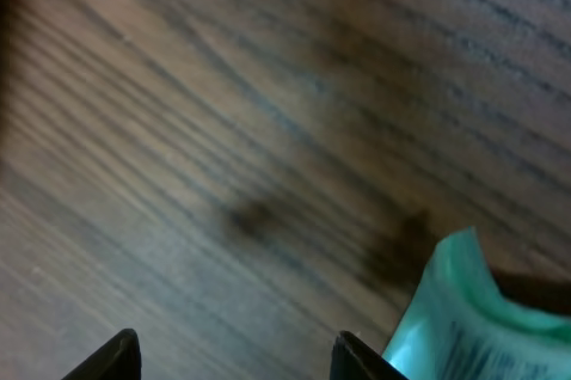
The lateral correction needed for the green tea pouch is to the right.
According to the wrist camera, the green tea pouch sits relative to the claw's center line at 0.3 inches down.
